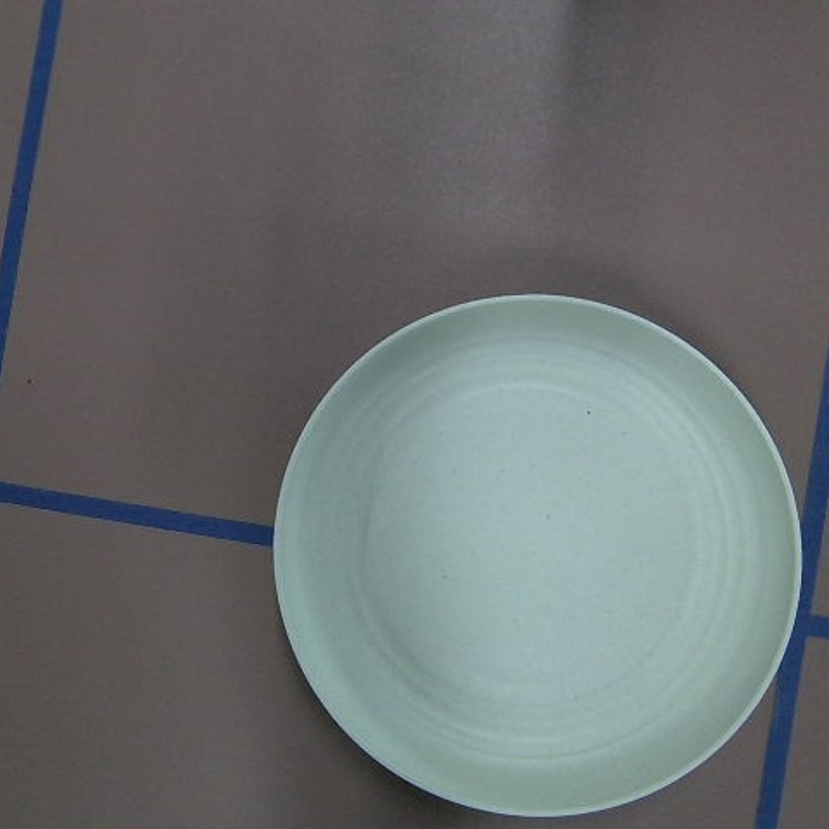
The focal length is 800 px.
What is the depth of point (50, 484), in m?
0.404
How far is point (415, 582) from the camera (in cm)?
38.0
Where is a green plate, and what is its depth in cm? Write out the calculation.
Pixel: (536, 534)
Endpoints: (275, 555), (798, 555)
Span in pixels = 798 - 275 = 523 px
Real span ≈ 23.3 cm
Depth = focal length × real span / span in pixels = 800 × 23.3 / 523 = 35.6 cm
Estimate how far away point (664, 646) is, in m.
0.370
